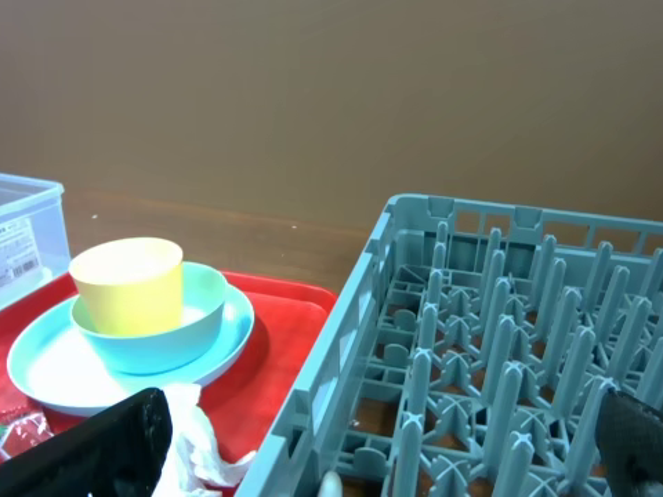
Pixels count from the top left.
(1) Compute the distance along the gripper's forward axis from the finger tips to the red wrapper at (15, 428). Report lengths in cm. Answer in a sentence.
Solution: The approach-axis offset between the TCP and the red wrapper at (15, 428) is 14.0 cm.
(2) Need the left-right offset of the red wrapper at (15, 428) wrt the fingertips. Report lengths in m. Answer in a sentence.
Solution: To line the gripper up with the red wrapper at (15, 428), it needs to move 0.240 m left.
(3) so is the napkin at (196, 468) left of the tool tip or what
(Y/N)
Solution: Y
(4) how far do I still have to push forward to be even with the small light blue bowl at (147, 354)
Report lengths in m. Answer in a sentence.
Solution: Measured along the approach axis, the fingertips are short of the small light blue bowl at (147, 354) by 0.191 m.
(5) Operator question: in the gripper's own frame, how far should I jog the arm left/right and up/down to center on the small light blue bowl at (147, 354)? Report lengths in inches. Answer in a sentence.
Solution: Aligning the claw with the small light blue bowl at (147, 354) in gripper coordinates takes 6.9 in left and 5.3 in down.
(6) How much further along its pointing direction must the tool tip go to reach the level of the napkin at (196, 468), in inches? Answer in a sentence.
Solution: Looking down the gripper's axis, the fingertips are behind the napkin at (196, 468) by 4.1 in.
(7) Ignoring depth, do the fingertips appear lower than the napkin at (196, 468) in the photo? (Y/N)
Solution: N.
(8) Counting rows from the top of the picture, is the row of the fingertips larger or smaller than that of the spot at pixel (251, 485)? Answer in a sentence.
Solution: The row number is smaller for the fingertips.
